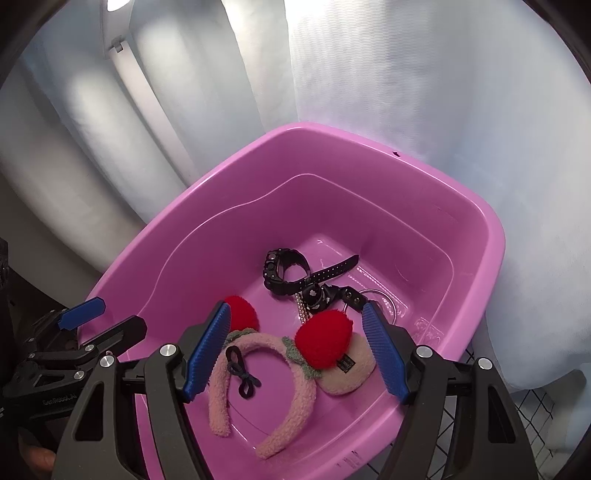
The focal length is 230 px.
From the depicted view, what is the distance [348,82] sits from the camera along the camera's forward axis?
0.472 ft

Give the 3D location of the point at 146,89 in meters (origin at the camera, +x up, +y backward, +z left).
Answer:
(0.222, -0.199, 0.206)

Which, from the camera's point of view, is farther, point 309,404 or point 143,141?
point 143,141

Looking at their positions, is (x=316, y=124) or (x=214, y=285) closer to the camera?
(x=316, y=124)

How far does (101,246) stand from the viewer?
0.288 m

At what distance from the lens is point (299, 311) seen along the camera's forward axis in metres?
0.300

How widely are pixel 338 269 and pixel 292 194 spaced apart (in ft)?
0.397

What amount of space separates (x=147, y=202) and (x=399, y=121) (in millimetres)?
349

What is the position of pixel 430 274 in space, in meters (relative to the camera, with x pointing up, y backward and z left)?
(-0.025, -0.211, -0.141)

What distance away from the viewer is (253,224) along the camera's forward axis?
0.280 m

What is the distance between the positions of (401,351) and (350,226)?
224mm

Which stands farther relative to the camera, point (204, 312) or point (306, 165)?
point (204, 312)

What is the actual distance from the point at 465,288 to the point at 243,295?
0.962ft

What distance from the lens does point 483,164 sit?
144 mm

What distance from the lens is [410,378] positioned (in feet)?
0.217

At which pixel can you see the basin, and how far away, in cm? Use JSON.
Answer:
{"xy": [480, 236], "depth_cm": 12.3}

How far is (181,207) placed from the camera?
0.205 metres

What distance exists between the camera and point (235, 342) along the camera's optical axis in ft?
0.882
